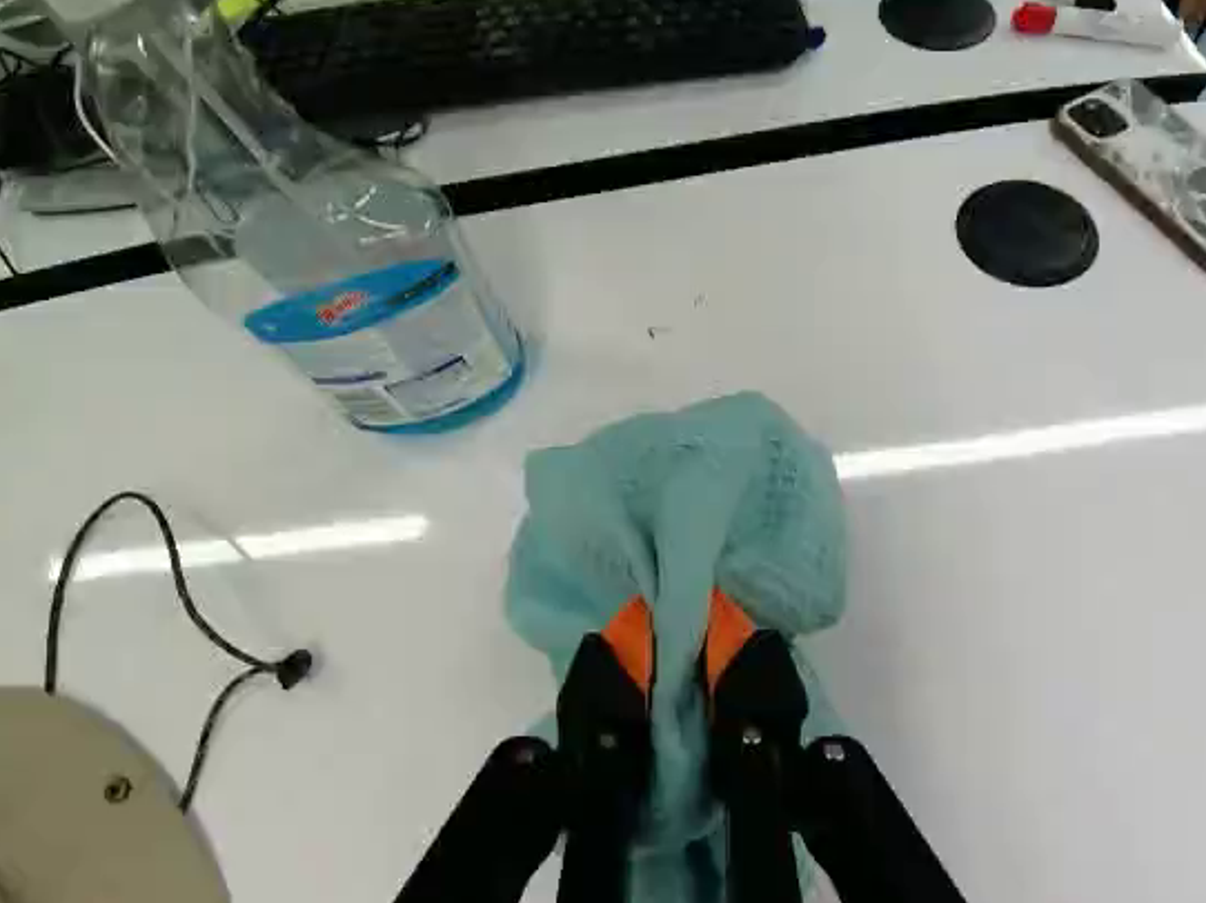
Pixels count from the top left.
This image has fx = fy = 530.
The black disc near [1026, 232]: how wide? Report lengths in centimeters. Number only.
9.0
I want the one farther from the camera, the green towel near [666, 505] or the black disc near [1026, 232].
black disc
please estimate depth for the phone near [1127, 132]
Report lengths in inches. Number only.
14.1
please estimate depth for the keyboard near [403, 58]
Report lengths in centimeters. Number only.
38.3
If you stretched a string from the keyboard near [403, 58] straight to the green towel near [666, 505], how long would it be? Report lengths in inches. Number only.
18.0
